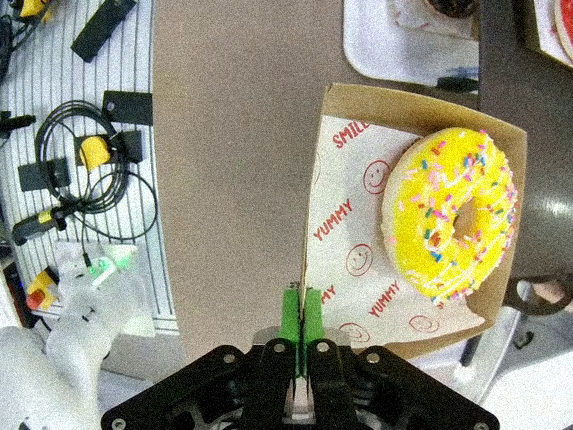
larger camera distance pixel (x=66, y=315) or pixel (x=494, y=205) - pixel (x=66, y=315)
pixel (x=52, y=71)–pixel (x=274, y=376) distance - 72.2 cm
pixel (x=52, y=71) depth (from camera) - 49.3 cm
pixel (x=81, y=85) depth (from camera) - 51.1 cm
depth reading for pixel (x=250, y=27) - 36.9 cm
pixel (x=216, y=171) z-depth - 43.4 cm
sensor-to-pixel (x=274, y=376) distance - 8.9 cm
